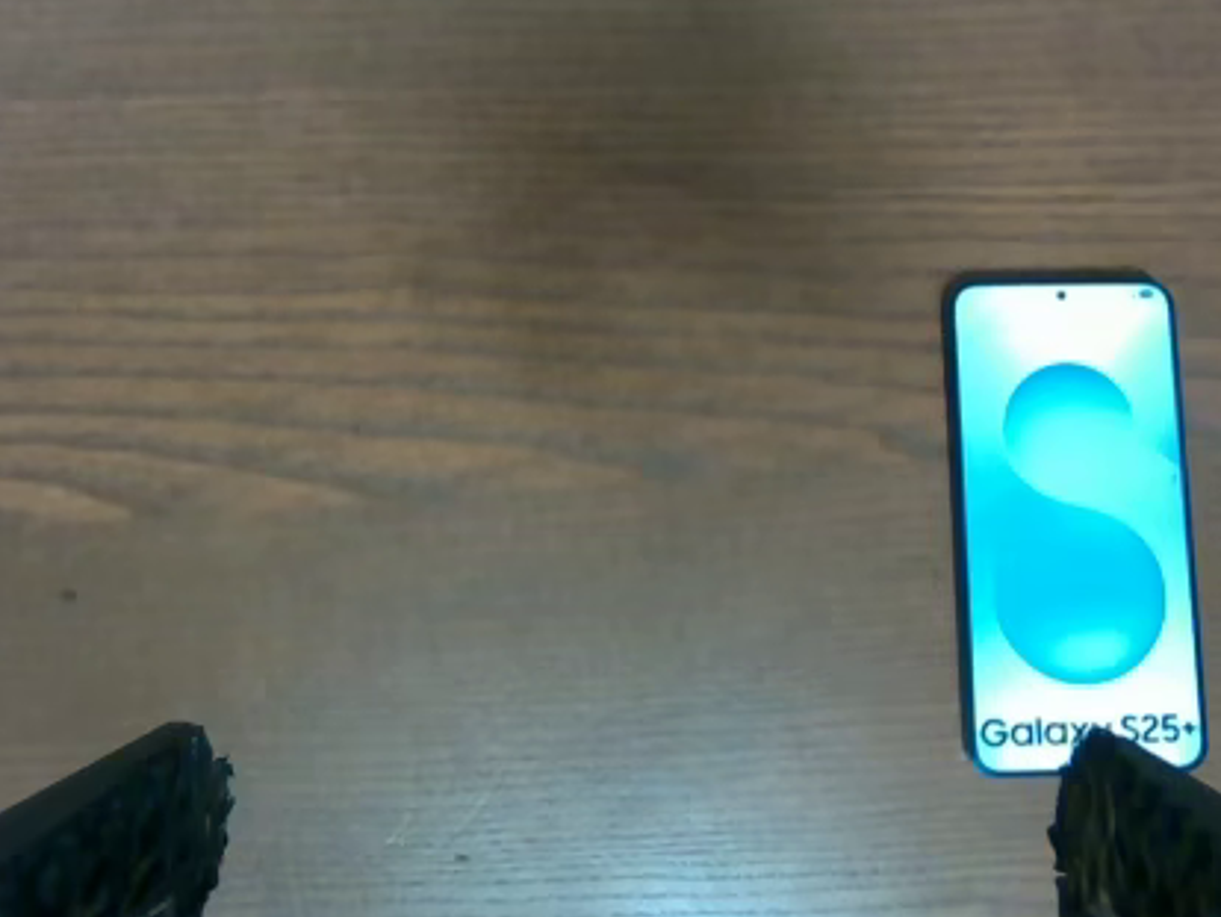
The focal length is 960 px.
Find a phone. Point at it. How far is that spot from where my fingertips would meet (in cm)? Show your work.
Where the fingertips would meet: pixel (640, 782), depth: about 9.5 cm
Phone: pixel (1072, 511), depth: about 30.4 cm
Forward = object depth - fingertip depth = 30.4 - 9.5 = 20.9 cm
Right of the fingertips: about 13.5 cm
Down from the fingertips: about -1.2 cm
Total distance = sqrt(forward^2 + right^2 + down^2) = sqrt(20.9^2 + 13.5^2 + (-1.2)^2) = 24.9 cm
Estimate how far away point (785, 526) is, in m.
0.309
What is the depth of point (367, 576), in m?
0.302
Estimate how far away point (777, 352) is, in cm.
31.5
